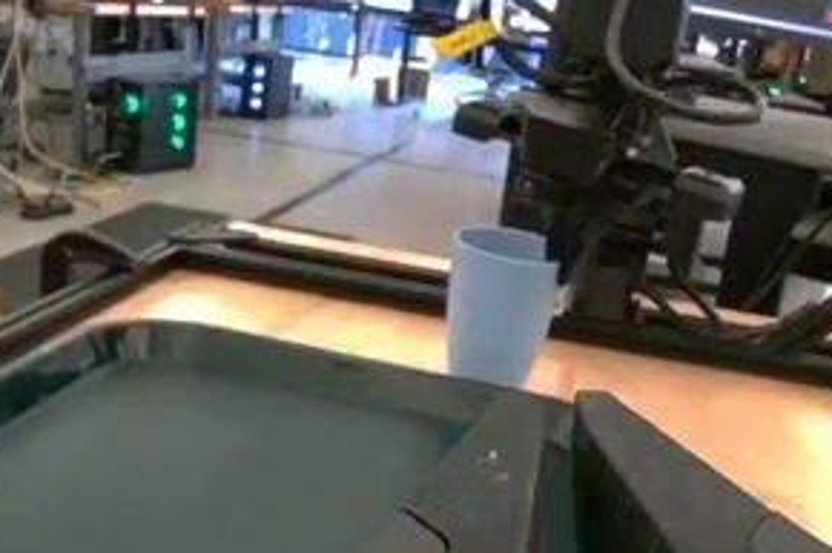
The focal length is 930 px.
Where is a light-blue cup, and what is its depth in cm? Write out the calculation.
Location: (503, 276)
Opposite edges: (489, 380), (509, 229)
Size in pixels = √((509 − 489)² + (380 − 229)²) = 152 px
Physical size ≈ 10.4 cm
Distance from the camera = focal length × physical size / size in pixels = 930 × 10.4 / 152 = 63.6 cm
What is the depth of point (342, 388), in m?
0.602
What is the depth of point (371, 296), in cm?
79.1
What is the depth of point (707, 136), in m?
1.128
